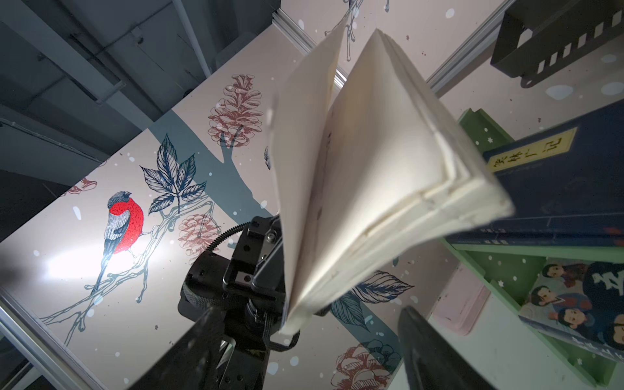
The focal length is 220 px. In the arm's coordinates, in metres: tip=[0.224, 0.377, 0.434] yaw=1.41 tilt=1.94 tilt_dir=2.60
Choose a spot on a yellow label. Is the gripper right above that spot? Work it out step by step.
Yellow label: at (553, 145)
Going straight down, the gripper lands at: (308, 317)
Error right in the image ≈ 0.253 m
Error up in the image ≈ 0.124 m
Image right, in the arm's axes = (cos(yaw), sin(yaw)) = (cos(1.41), sin(1.41)) = (0.160, 0.987)
Image up, in the arm's axes = (-sin(yaw), cos(yaw)) = (-0.987, 0.160)
Move = error right * image right + error up * image up = 0.253 * (0.160, 0.987) + 0.124 * (-0.987, 0.160) = (-0.082, 0.270) m
Goal = tip + move = (0.224, 0.377) + (-0.082, 0.270) = (0.142, 0.647) m
Distance to move = sqrt((-0.082)^2 + 0.270^2) = 0.282 m
Lined up (within 0.02 m)? 0.282 >= 0.02, so no
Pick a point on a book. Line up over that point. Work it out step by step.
Book: at (562, 309)
Going straight down, the gripper lands at: (308, 317)
Error right in the image ≈ 0.165 m
Error up in the image ≈ 0.164 m
Image right, in the arm's axes = (cos(yaw), sin(yaw)) = (cos(1.41), sin(1.41)) = (0.160, 0.987)
Image up, in the arm's axes = (-sin(yaw), cos(yaw)) = (-0.987, 0.160)
Move = error right * image right + error up * image up = 0.165 * (0.160, 0.987) + 0.164 * (-0.987, 0.160) = (-0.135, 0.189) m
Goal = tip + move = (0.224, 0.377) + (-0.135, 0.189) = (0.089, 0.566) m
Distance to move = sqrt((-0.135)^2 + 0.189^2) = 0.232 m
Lined up already (within 0.02 m)? 0.232 >= 0.02, so no
